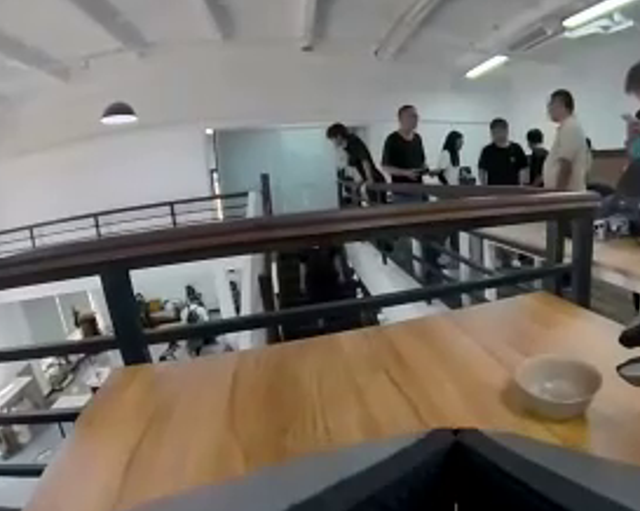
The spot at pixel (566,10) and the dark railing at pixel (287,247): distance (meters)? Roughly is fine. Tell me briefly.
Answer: Approximately 4.8 m.
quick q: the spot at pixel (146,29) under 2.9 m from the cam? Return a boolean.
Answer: false
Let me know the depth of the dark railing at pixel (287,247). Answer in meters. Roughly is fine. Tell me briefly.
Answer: I'd estimate 0.8 m.
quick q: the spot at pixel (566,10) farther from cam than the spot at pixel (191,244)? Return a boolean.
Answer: true
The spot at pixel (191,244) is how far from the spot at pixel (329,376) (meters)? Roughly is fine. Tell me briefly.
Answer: They're about 0.4 m apart.
